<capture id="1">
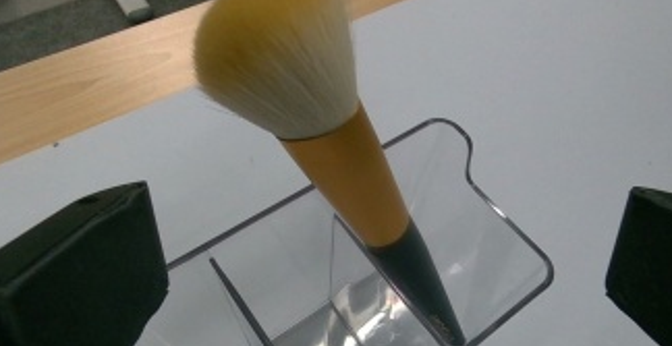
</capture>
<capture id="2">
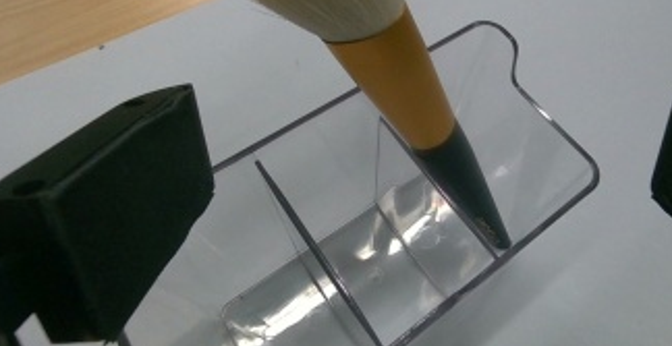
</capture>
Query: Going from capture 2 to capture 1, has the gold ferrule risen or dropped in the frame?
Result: dropped
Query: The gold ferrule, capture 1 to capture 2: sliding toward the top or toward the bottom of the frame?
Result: toward the top
